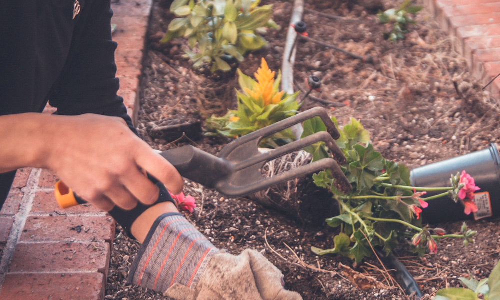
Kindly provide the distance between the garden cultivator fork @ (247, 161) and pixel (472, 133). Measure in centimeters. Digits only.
47.7

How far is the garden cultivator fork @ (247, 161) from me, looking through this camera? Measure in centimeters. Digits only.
59.1

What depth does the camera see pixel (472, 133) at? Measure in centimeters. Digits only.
93.5

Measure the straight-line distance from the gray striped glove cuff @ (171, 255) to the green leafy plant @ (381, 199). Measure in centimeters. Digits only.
24.2

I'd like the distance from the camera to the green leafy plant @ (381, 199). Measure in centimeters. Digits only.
70.4

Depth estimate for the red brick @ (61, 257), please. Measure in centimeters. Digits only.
68.6

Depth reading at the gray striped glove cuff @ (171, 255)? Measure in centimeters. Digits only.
61.7

